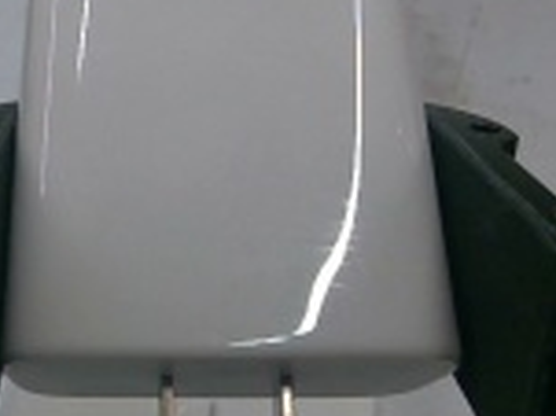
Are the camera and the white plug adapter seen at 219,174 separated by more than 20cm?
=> no
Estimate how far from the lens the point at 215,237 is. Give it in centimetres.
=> 9
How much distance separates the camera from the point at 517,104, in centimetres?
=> 28
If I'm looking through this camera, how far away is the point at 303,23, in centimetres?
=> 10
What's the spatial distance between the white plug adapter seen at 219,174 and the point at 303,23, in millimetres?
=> 23
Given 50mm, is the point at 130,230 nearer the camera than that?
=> no
